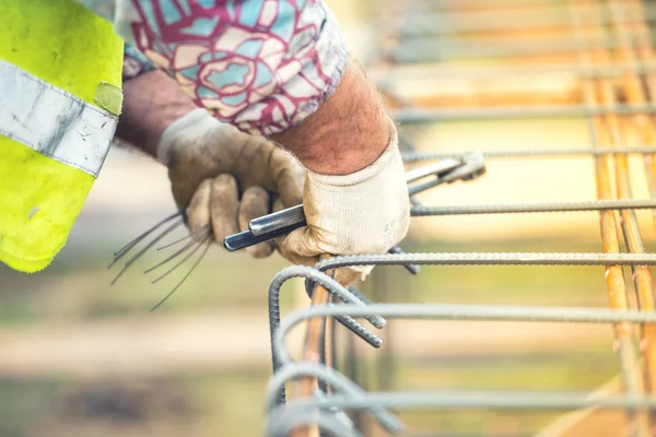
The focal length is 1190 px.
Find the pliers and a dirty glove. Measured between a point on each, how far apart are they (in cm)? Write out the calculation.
Pliers: at (413, 187), depth ~ 107.0 cm
Dirty glove: at (353, 214), depth ~ 95.6 cm
Gap across the image ~ 6.2 cm
Depth gap = 107.0 - 95.6 = 11.4 cm
Distance = sqrt(gap across the image**2 + depth gap**2) = sqrt(6.2**2 + 11.4**2) = 13.0 cm
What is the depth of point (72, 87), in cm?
95.1
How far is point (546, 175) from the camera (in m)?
1.521
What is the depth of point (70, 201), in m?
0.981
